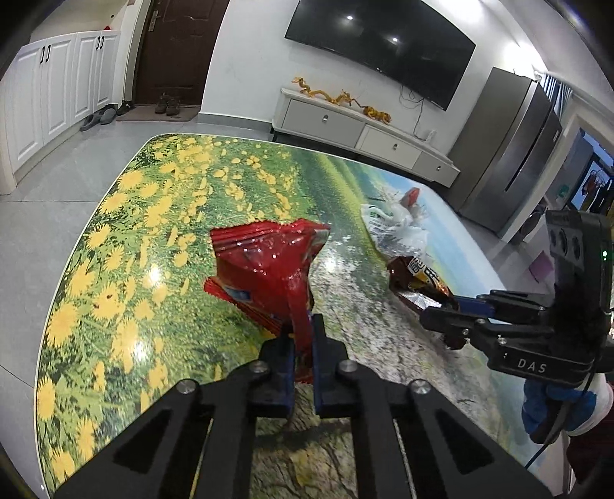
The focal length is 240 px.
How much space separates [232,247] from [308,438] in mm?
112

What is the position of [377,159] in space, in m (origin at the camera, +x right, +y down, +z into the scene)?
(0.614, -0.825, 1.778)

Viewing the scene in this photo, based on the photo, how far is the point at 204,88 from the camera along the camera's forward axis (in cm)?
136.1

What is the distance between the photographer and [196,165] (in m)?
0.249

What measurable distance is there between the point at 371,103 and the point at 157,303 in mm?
2117

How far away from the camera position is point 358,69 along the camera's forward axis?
138.1cm

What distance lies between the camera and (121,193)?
0.182 meters

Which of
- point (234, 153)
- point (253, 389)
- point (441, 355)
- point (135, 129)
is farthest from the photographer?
point (135, 129)

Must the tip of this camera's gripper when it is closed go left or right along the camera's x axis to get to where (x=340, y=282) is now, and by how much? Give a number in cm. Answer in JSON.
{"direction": "right", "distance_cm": 3.1}

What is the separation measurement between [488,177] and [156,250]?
2478 millimetres

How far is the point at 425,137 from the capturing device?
6.252 ft

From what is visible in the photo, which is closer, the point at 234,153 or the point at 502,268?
the point at 234,153

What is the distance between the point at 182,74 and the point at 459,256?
2.620m

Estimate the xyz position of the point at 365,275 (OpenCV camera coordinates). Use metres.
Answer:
(0.057, 0.015, 0.211)

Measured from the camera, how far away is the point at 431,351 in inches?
6.82

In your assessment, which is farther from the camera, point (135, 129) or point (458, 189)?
point (458, 189)

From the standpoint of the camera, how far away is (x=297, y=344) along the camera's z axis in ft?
0.309

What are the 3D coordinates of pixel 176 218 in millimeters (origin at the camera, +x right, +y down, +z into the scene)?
(-112, -35, 184)

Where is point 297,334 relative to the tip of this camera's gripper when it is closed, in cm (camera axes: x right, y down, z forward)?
(-0.2, -0.4, -3.8)

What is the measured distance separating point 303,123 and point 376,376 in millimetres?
1715

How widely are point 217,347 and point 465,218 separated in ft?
8.708

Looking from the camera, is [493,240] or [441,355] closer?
[441,355]

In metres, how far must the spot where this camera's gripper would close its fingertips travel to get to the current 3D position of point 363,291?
0.083

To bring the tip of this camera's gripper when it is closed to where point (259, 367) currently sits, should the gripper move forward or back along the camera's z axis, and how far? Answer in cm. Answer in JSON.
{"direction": "back", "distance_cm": 5.3}

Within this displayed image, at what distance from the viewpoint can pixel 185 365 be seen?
11.3 centimetres

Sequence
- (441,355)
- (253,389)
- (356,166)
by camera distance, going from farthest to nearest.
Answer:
(356,166) > (441,355) > (253,389)

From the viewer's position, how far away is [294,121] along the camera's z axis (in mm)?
1447
